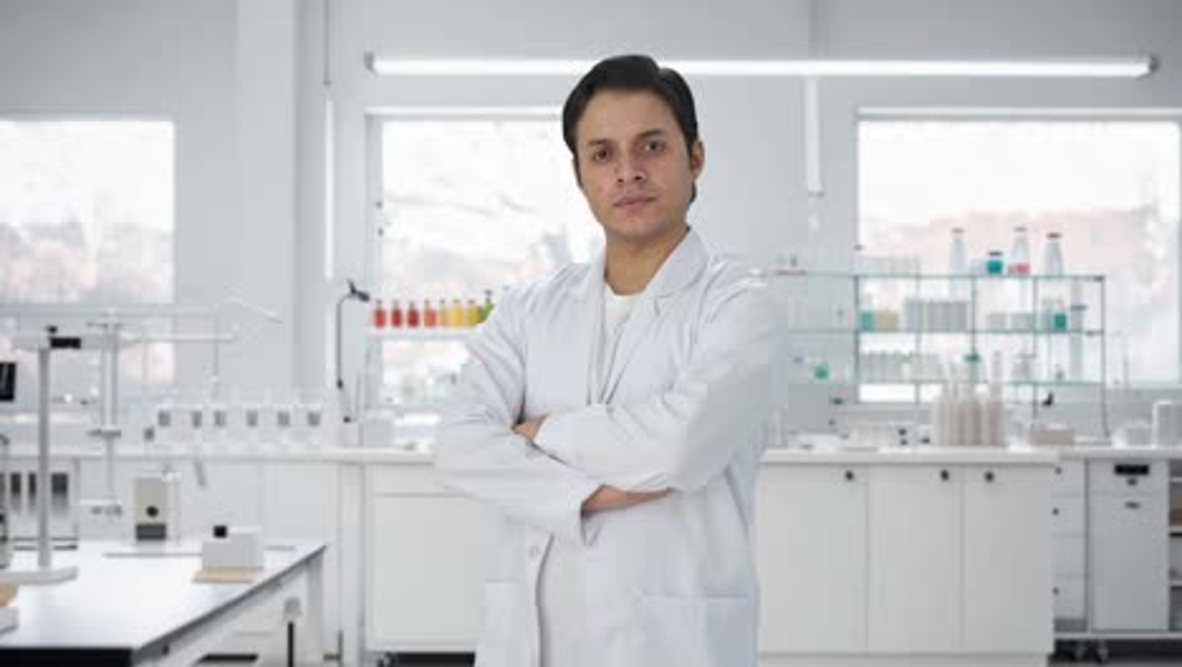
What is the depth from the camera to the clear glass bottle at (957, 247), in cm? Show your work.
Opposite edges: (957, 226), (957, 274)
Physical size across the line of sight ≈ 22.9 cm
Size in the image = 274 − 226 = 48 px
Focal length ≈ 1260 px
Depth = focal length × physical size ÷ size in the image = 1260 × 22.9 ÷ 48 = 601.1 cm
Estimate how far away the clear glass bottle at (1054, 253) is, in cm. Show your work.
Opposite edges: (1053, 231), (1053, 275)
Physical size across the line of sight ≈ 21.3 cm
Size in the image = 275 − 231 = 44 px
Depth = focal length × physical size ÷ size in the image = 1260 × 21.3 ÷ 44 = 610.0 cm
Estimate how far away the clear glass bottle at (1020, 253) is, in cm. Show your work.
Opposite edges: (1019, 225), (1019, 276)
Physical size across the line of sight ≈ 24.2 cm
Size in the image = 276 − 225 = 51 px
Depth = focal length × physical size ÷ size in the image = 1260 × 24.2 ÷ 51 = 597.9 cm
